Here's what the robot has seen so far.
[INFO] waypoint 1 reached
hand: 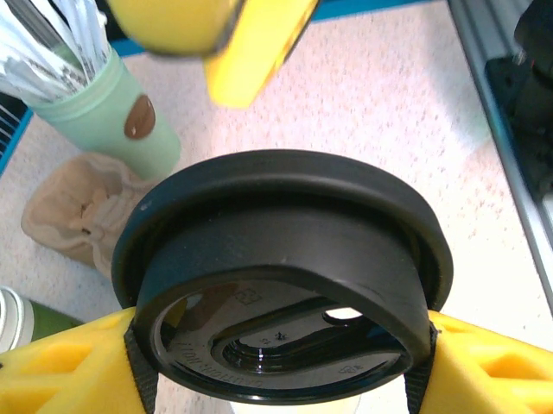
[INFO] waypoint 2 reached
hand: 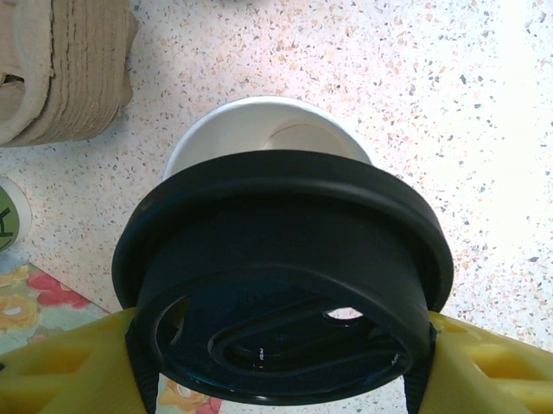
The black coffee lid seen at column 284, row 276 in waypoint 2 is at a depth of 0.057 m.
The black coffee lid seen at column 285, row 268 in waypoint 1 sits 0.057 m from the camera.
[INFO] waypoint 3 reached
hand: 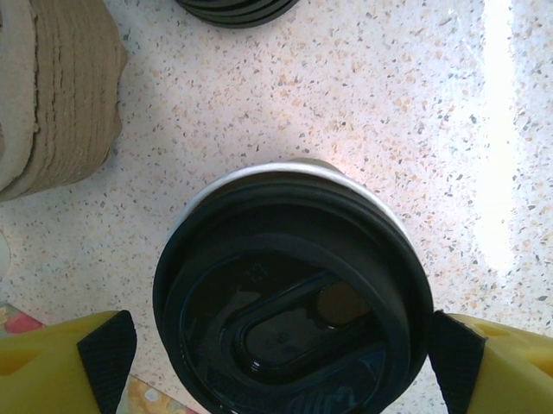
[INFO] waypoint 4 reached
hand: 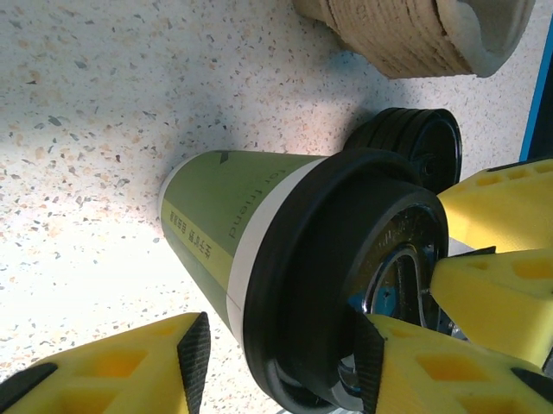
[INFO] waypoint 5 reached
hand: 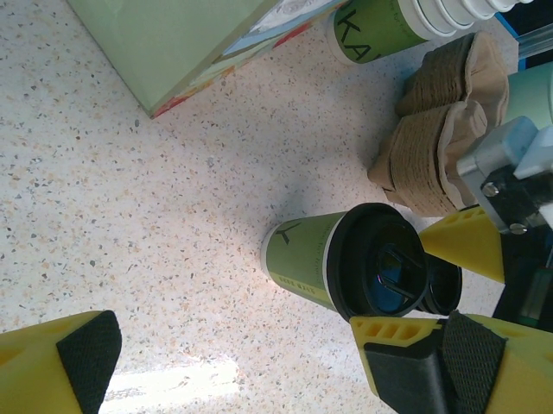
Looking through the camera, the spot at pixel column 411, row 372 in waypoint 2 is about 0.085 m away.
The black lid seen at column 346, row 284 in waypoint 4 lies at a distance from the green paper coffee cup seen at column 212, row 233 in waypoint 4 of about 0.051 m.
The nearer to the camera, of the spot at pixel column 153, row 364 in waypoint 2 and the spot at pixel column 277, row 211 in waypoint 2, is the spot at pixel column 277, row 211 in waypoint 2.
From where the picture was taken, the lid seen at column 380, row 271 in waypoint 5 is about 0.218 m away.
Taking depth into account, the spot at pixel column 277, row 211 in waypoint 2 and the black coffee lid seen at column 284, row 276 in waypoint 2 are 0.012 m apart.
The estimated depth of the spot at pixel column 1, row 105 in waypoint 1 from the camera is 0.583 m.
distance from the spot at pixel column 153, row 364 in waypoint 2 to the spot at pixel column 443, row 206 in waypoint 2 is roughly 0.196 m
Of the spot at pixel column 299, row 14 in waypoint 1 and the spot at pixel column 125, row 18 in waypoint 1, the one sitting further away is the spot at pixel column 299, row 14 in waypoint 1.
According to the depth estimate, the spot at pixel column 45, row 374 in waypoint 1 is 0.062 m from the camera.
